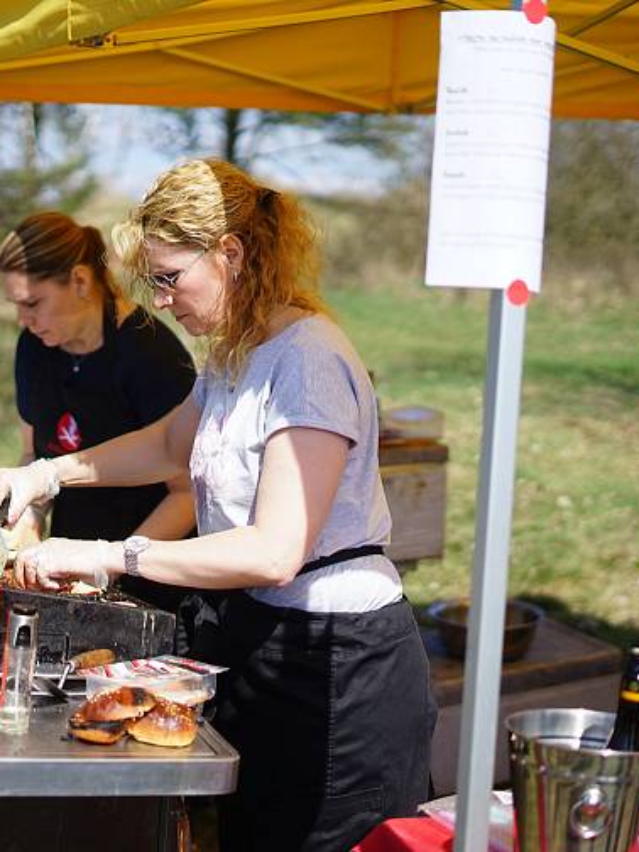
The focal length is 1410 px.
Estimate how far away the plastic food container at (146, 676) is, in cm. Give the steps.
Opposite edges: (79, 672), (216, 684)
Physical span ≈ 22.2 cm
Apparent span = √((216 - 79)² + (684 - 672)²) = 138 px
Distance = focal length · physical span / apparent span = 1410 · 22.2 / 138 = 226.8 cm
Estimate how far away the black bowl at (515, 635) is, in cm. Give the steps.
Opposite edges: (424, 619), (541, 617)
Physical span ≈ 35.4 cm
Apparent span = √((541 - 424)² + (619 - 617)²) = 117 px
Distance = focal length · physical span / apparent span = 1410 · 35.4 / 117 = 426.6 cm
